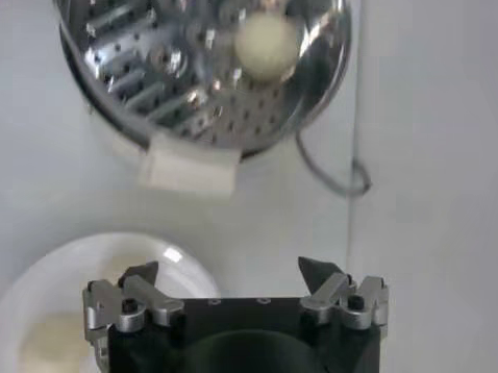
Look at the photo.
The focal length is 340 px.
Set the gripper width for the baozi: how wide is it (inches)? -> Approx. 2.7 in
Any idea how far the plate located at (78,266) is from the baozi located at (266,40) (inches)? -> Approx. 14.0 in
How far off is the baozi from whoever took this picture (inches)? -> Approx. 14.3 in
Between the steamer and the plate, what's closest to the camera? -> The steamer
